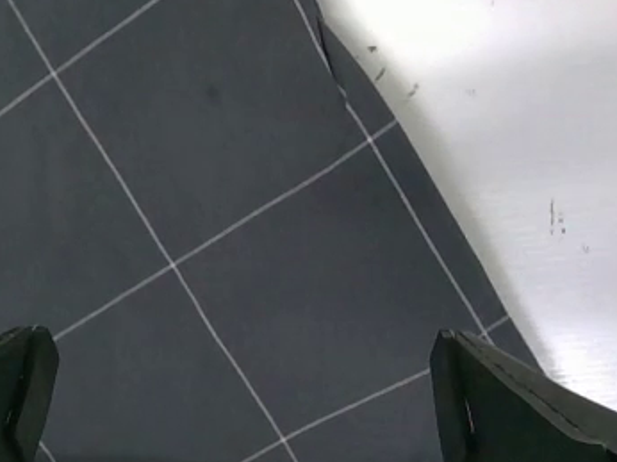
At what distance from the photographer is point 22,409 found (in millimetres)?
134

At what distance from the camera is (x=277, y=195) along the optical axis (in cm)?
27.5

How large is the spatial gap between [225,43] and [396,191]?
3.37 inches

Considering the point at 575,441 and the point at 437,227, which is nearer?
the point at 575,441

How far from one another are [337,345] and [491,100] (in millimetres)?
111

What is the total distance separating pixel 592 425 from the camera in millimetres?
94

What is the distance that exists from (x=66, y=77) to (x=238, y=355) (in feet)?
0.428

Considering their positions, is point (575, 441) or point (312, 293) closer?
point (575, 441)

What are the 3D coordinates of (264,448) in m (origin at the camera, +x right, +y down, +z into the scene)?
(-0.019, 0.092, 0.291)

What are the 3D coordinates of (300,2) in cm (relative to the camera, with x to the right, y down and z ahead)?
(-0.3, -8.4, 26.0)

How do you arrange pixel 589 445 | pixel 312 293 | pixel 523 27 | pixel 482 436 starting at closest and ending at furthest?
pixel 589 445, pixel 482 436, pixel 523 27, pixel 312 293

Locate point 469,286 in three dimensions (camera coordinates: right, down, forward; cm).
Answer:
(6.2, 2.2, 27.5)

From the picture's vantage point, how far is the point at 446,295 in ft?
0.907

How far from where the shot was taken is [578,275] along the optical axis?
0.277 meters

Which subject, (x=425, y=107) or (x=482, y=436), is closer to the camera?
(x=482, y=436)

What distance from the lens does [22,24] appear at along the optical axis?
26.8 centimetres

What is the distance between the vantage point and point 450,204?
274 millimetres

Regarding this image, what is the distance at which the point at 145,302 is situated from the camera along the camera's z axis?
0.287 m

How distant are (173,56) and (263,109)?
40 mm

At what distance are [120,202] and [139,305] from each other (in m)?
0.044

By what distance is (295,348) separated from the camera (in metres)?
0.285

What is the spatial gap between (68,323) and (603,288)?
0.217 metres

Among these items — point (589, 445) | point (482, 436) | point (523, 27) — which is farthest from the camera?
point (523, 27)
